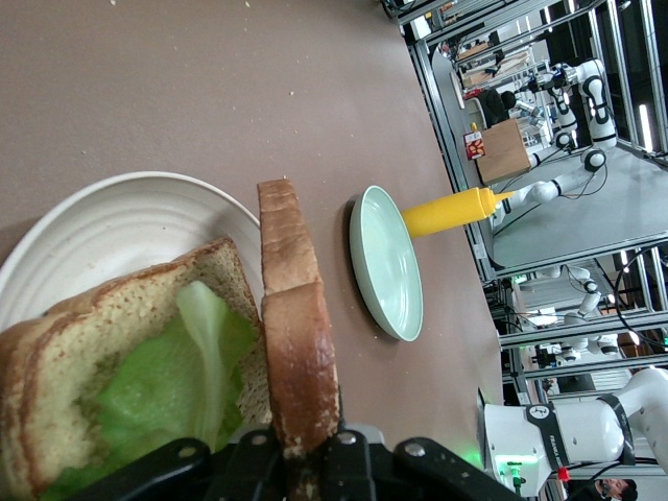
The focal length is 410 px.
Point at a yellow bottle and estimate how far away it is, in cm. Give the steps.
Location: (470, 206)
Edges: (454, 194), (463, 223)
Size in the image = sqrt((463 - 454)**2 + (223 - 194)**2) = 30 px
Real size ~ 4.5 cm
Distance = focal length * real size / size in the image = 410 * 4.5 / 30 = 61.5 cm
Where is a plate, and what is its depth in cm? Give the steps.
Location: (381, 245)
Edges: (366, 189), (403, 339)
Size in the image = sqrt((403 - 366)**2 + (339 - 189)**2) = 154 px
Real size ~ 19.2 cm
Distance = focal length * real size / size in the image = 410 * 19.2 / 154 = 51.1 cm
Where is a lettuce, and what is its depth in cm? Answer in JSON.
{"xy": [174, 388], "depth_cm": 16.5}
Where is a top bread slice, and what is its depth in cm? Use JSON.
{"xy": [52, 354], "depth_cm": 14.1}
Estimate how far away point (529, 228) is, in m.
2.52
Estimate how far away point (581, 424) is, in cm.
78.0
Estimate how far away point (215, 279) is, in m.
0.23
